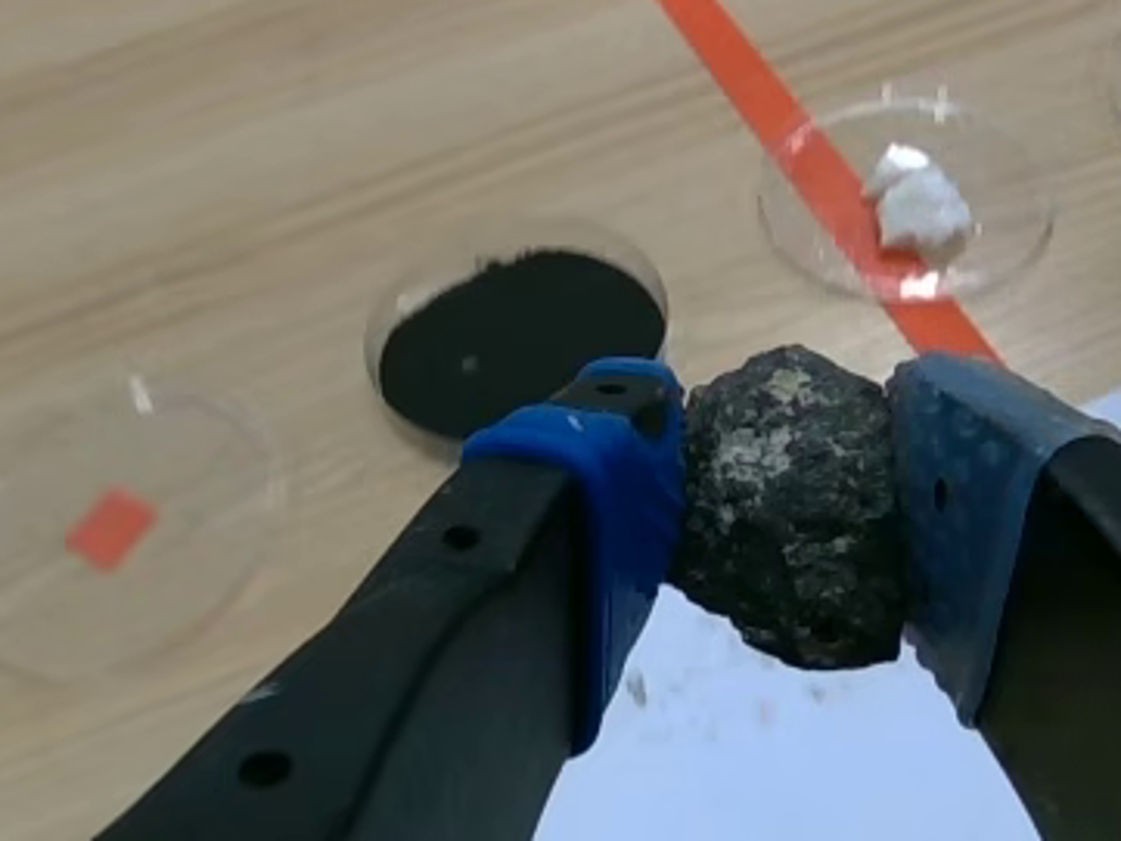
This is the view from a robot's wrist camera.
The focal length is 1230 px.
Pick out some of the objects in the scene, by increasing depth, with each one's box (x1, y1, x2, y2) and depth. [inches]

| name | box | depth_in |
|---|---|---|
| blue plastic object | [888, 354, 1115, 726] | 4.8 |
| blue plastic object | [463, 360, 686, 754] | 5.0 |
| black powder | [376, 248, 665, 441] | 14.4 |
| white rock | [876, 164, 975, 264] | 14.5 |
| white rock | [863, 143, 932, 202] | 15.0 |
| clear petri dish | [758, 87, 1053, 304] | 15.3 |

